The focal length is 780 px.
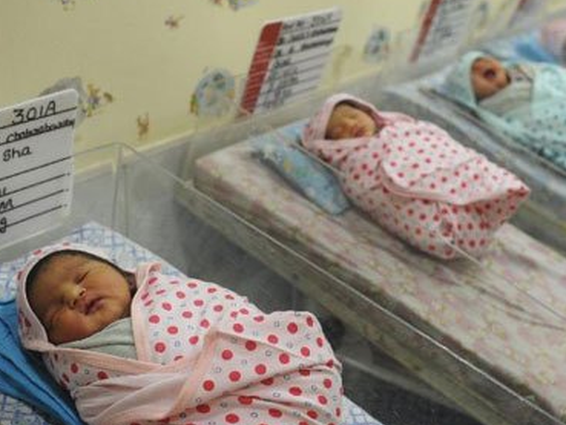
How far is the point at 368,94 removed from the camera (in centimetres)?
225

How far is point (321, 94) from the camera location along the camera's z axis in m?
2.04

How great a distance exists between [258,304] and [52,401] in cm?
41

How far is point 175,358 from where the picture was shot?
1.10 metres

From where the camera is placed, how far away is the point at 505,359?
1.47m

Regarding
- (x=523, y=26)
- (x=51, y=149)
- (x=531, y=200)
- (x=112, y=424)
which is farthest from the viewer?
(x=523, y=26)

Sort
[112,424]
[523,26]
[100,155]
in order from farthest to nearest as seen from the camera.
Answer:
[523,26], [100,155], [112,424]

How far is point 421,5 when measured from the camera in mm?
2653

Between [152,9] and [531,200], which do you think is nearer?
[152,9]

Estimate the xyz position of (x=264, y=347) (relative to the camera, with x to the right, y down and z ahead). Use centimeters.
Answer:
(-3, 19, 109)

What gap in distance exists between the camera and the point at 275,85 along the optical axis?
6.06 ft

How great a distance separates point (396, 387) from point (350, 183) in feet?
1.79

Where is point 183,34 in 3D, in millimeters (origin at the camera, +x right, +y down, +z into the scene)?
(-232, -415, 1813)

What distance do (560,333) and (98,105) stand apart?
42.4 inches

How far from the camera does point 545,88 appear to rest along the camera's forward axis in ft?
7.36

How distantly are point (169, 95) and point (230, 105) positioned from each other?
0.15 meters

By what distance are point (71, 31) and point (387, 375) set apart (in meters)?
0.90

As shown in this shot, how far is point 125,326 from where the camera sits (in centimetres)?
115

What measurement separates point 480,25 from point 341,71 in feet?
3.48

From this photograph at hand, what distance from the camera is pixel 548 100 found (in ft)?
7.28

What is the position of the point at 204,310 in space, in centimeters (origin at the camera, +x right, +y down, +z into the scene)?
(-12, 15, 118)

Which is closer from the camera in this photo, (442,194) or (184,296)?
(184,296)

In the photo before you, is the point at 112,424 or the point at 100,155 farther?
the point at 100,155
